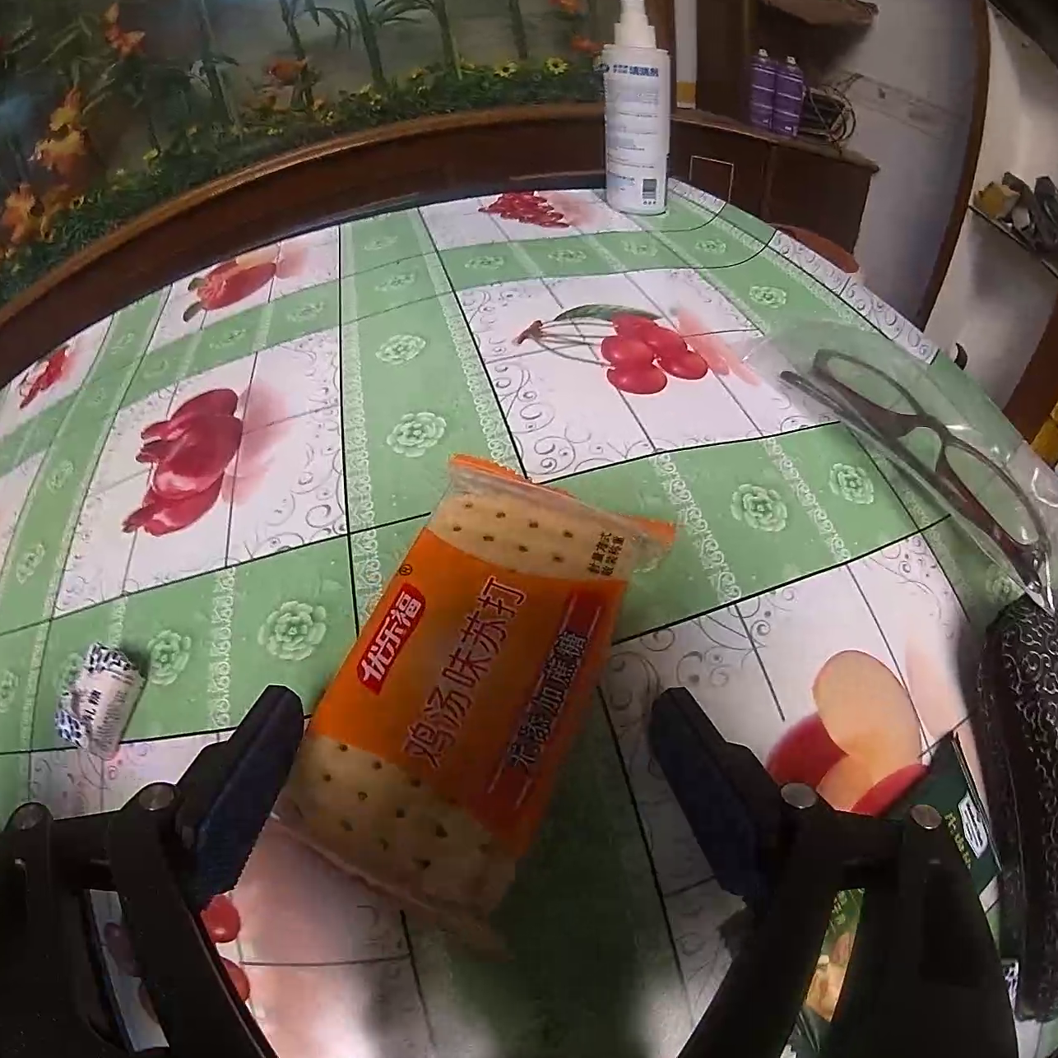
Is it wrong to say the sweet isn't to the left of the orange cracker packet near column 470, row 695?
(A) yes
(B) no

A

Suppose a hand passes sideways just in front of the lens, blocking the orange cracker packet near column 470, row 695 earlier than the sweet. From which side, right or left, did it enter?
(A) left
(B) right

B

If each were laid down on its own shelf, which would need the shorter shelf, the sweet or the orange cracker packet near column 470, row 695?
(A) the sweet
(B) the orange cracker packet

A

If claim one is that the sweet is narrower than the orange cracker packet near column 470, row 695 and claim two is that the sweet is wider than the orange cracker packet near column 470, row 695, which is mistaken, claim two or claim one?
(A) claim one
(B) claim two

B

